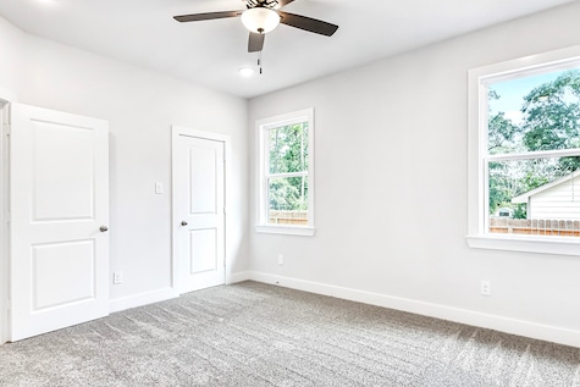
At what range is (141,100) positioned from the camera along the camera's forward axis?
4.03 meters

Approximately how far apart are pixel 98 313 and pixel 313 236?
247 centimetres

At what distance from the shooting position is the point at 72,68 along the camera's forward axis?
3485 mm

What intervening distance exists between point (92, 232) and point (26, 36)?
1.86 metres

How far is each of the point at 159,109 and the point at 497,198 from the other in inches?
144

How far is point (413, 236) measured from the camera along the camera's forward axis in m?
3.67

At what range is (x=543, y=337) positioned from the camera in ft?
9.66

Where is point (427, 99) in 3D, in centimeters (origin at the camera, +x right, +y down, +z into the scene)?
(136, -93, 357)

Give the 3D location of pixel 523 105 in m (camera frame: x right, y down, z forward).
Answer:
(2.00, -0.76, 3.12)

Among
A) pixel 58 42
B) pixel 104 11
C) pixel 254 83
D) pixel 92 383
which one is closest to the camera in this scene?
pixel 92 383

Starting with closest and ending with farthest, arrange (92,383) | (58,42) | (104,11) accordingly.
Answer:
(92,383) < (104,11) < (58,42)

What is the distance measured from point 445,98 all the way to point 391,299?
6.88ft

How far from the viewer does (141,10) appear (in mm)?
2810

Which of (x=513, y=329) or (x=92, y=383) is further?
(x=513, y=329)

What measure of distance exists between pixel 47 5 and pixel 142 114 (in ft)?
4.73

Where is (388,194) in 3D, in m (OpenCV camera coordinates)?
(1.05, 0.01, 3.86)

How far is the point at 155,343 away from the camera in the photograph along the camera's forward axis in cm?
293

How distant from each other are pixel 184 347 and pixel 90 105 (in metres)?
2.54

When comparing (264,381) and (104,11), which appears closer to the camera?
(264,381)

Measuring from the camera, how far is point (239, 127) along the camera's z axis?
17.0 ft

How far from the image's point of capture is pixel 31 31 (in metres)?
3.14

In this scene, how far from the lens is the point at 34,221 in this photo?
309cm
